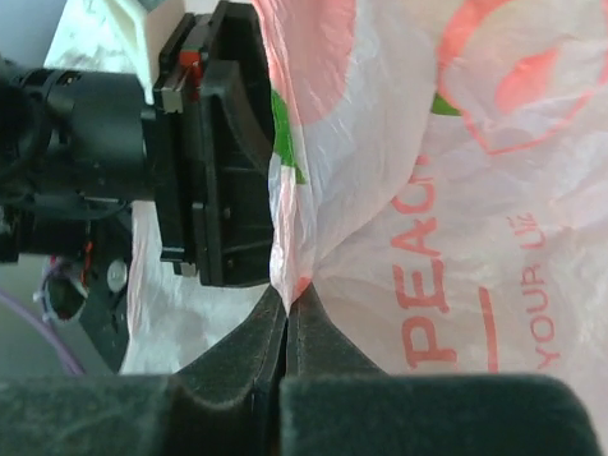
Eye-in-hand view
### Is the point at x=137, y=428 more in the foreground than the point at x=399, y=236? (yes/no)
yes

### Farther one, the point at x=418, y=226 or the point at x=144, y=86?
I'd go with the point at x=418, y=226.

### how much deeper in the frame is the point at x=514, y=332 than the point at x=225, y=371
157 mm behind.

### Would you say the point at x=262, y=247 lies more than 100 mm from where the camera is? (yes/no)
yes

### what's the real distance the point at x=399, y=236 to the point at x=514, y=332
approx 72 mm

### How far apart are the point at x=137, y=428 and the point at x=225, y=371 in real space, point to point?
I'd say 51 mm.

